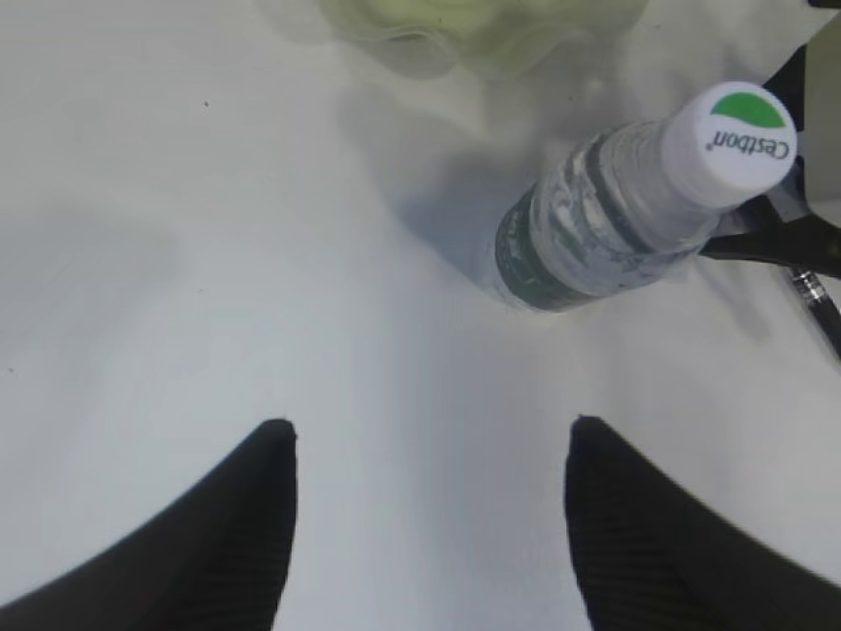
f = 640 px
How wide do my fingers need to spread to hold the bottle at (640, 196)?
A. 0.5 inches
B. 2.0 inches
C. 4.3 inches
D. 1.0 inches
B. 2.0 inches

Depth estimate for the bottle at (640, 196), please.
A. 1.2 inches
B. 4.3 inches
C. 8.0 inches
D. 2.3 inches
C. 8.0 inches

